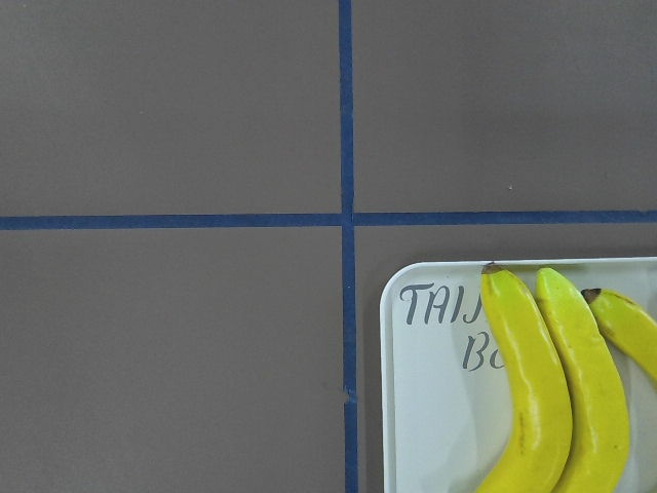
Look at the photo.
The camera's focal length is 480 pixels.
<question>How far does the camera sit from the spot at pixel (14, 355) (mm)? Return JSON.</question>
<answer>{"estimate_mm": 356}</answer>
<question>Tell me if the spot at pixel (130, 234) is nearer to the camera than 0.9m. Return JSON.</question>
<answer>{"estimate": true}</answer>
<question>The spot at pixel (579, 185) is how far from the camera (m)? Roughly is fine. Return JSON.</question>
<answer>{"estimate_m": 0.38}</answer>
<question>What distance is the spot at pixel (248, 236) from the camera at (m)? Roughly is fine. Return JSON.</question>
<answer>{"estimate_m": 0.36}</answer>
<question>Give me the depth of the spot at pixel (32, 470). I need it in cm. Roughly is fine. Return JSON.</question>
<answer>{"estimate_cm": 36}</answer>
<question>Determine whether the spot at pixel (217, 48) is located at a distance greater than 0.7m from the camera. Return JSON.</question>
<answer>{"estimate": false}</answer>
